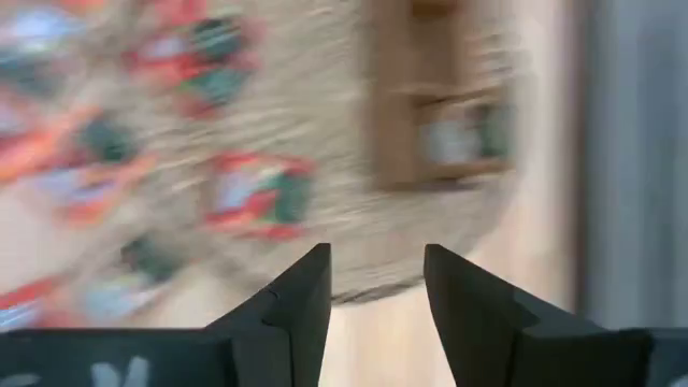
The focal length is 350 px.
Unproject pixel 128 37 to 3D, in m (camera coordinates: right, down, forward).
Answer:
(-0.168, -0.122, 0.267)

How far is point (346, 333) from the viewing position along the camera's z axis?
0.31 m

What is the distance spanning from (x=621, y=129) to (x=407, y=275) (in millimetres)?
292

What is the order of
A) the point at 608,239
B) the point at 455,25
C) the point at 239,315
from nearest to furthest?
the point at 239,315 < the point at 455,25 < the point at 608,239

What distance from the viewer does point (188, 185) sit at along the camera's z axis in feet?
0.91

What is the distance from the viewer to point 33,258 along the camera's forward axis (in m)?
0.26

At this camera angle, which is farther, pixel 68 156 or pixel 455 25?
pixel 455 25

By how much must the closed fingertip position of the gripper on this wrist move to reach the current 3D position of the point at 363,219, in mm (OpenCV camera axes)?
(6, 3, 200)

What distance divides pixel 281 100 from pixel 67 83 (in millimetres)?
159

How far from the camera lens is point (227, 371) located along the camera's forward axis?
0.04m

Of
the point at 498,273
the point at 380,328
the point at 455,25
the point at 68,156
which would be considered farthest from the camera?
the point at 498,273

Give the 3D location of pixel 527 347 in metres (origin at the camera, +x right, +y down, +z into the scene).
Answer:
(0.030, 0.025, 0.056)

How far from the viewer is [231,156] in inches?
11.21

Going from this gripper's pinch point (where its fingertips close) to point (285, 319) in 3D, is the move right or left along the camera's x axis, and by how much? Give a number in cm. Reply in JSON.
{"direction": "left", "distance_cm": 2.1}

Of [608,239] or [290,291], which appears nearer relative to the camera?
[290,291]

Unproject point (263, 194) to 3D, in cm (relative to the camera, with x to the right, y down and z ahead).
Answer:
(-6.7, -0.1, 28.9)

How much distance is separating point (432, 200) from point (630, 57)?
0.935ft

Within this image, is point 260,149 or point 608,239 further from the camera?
point 608,239

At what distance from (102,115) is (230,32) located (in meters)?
0.12

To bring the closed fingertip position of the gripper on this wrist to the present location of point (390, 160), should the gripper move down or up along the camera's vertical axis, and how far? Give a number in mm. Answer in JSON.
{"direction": "up", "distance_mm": 47}

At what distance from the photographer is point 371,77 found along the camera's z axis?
0.31m

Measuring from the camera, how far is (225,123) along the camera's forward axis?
0.28 m

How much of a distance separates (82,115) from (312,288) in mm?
281

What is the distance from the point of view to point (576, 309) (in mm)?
367

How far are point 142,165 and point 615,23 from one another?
1.603ft

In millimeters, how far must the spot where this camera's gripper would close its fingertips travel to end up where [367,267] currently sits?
207

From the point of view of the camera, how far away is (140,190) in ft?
0.88
